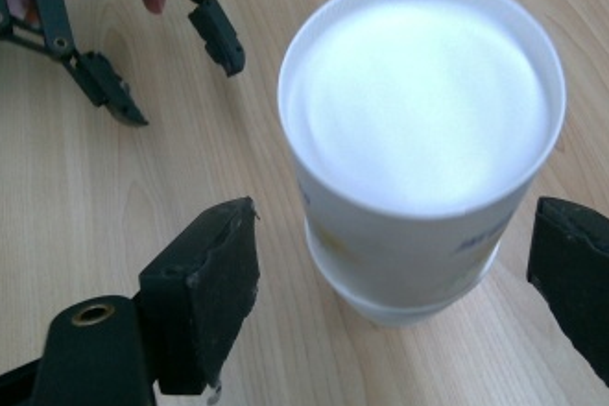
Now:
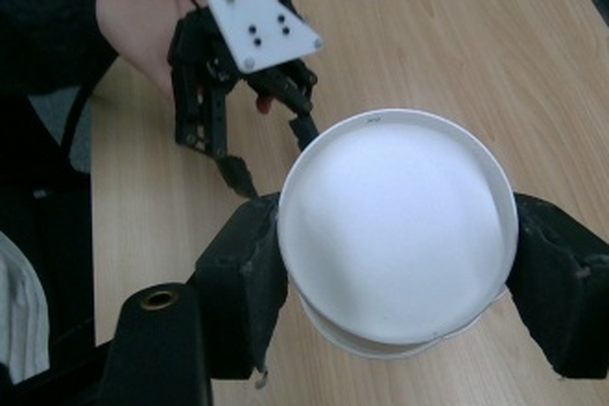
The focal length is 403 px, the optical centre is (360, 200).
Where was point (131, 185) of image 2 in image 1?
[11, 145]
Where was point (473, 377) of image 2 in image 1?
[488, 371]
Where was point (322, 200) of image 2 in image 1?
moved
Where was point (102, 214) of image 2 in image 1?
out of view
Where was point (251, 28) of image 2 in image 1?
out of view
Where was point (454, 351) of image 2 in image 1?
[459, 335]
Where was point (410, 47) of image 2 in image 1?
out of view
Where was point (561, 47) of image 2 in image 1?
out of view
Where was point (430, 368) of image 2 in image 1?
[425, 362]
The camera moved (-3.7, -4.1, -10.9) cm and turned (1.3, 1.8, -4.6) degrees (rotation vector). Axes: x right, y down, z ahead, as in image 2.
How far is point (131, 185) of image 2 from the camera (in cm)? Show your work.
Same point in image 1: (11, 145)
Lens distortion: small
Without the rotation = (11, 145) rotated by (-1.3, -1.8, 4.6) degrees = (-5, 124)
Shift in x = -5 − 131 = -136 px
Pixels from centre = -5 − 360 = -365 px
Depth = (focal length × move right − pixels from centre × move ahead) / shift = (403 × (-3.7) − (-365) × (-10.9)) / (-136) = (-1491.1 − 3978.5) / (-136) = -5469.6 / (-136) = 40.2 cm
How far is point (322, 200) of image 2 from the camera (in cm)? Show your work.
Same point in image 1: it moved, so can't triangulate
Estimated depth ≈ 8.9 cm
